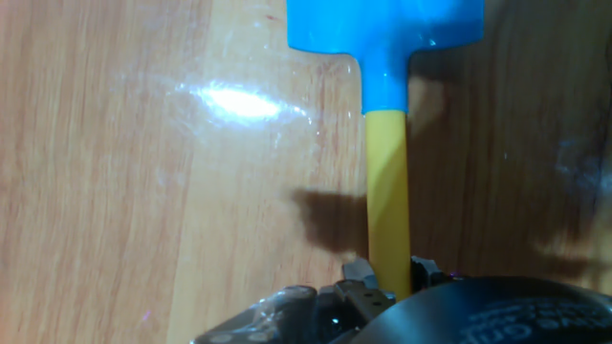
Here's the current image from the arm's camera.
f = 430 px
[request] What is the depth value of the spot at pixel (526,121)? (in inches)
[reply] 9.8
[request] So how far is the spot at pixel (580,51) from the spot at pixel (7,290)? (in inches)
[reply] 14.6
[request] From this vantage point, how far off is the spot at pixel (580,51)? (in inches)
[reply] 9.5
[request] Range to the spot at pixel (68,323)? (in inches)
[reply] 10.9
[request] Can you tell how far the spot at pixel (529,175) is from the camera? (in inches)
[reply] 10.1
